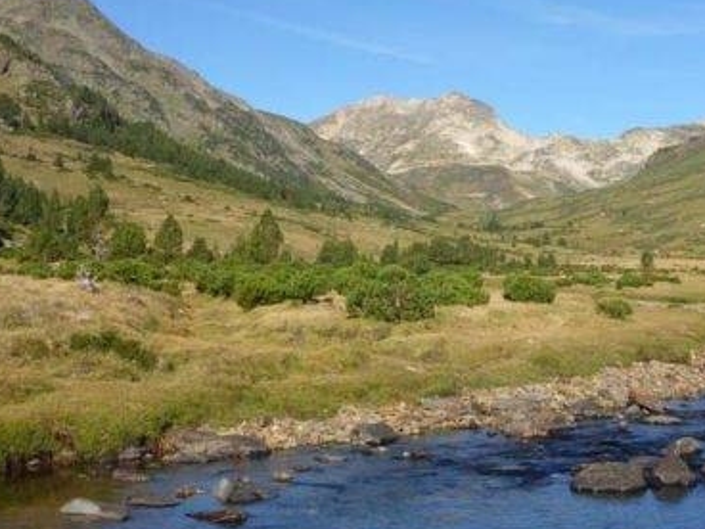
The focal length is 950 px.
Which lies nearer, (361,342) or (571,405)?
(571,405)

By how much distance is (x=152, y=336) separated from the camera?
71818mm

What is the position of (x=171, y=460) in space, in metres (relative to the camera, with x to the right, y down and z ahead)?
(-8.93, 9.83, 50.65)

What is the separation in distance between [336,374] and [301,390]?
16.4 feet

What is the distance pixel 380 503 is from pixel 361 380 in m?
21.7

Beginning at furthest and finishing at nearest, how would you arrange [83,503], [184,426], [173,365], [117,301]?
[117,301]
[173,365]
[184,426]
[83,503]

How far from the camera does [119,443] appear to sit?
51392mm

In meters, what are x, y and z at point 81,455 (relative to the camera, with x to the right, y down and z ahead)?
(-13.17, 9.32, 50.09)

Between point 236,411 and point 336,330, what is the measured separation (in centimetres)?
2155

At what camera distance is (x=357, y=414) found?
195 ft

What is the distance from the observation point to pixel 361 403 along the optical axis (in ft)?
203

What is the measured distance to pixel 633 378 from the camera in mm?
71789

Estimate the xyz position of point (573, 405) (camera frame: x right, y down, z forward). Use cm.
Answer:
(1479, 940, 6301)

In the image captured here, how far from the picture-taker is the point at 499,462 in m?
50.0

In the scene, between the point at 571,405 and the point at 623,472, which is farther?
the point at 571,405

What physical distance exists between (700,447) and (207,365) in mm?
31479

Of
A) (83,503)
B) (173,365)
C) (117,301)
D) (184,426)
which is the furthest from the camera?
(117,301)

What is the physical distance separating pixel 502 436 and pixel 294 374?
52.3 ft

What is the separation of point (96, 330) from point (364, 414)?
19.7 metres

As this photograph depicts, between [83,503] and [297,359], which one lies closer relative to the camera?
[83,503]

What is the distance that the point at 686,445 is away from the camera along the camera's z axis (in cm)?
5056

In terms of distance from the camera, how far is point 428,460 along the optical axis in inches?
1989

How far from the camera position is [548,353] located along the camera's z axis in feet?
241
